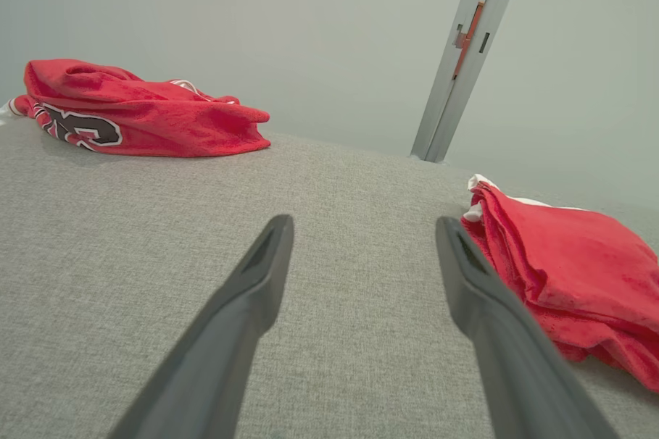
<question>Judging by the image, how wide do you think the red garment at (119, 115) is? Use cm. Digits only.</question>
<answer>6.4</answer>
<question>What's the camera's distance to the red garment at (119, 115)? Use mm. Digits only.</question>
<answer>282</answer>
